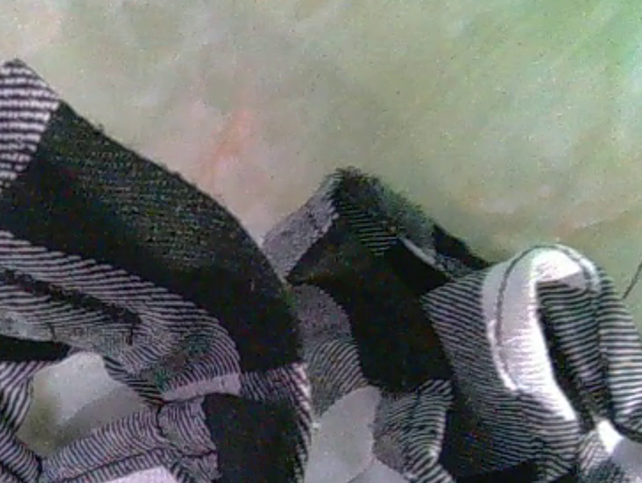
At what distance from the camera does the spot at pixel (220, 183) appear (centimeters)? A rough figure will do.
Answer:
18
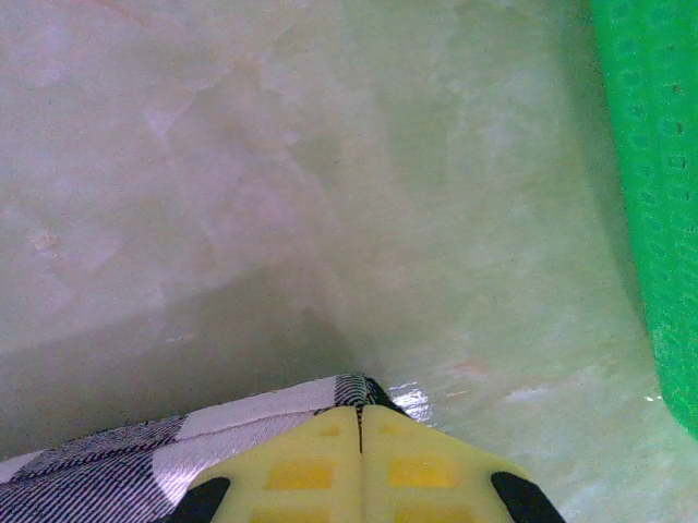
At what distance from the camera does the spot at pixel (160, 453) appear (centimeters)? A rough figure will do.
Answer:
10
